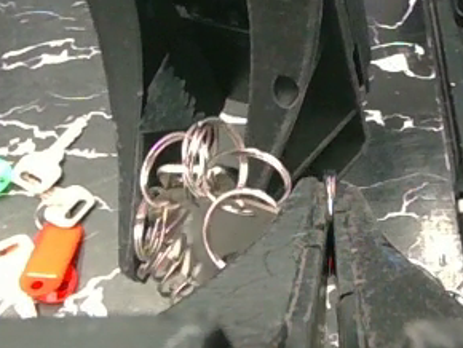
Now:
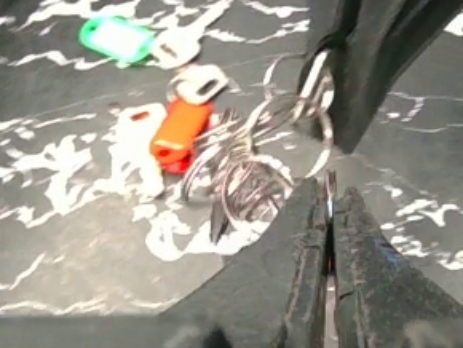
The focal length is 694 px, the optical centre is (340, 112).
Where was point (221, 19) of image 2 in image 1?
[81, 138]
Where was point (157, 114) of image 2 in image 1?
[24, 245]
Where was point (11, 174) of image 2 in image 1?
out of view
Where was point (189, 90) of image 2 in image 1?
[57, 214]
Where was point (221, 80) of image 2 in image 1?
[88, 199]
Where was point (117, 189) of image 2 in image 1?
out of view
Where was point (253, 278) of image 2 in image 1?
on the gripper
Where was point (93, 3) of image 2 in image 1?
out of view
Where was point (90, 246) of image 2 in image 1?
out of view
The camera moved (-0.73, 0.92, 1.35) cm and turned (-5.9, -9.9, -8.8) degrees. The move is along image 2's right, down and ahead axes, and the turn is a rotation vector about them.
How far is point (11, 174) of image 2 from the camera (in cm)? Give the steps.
Same point in image 1: out of view, so can't triangulate
Depth ≈ 36.6 cm
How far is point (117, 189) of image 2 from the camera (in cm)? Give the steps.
Same point in image 1: out of view, so can't triangulate
Depth ≈ 35.9 cm
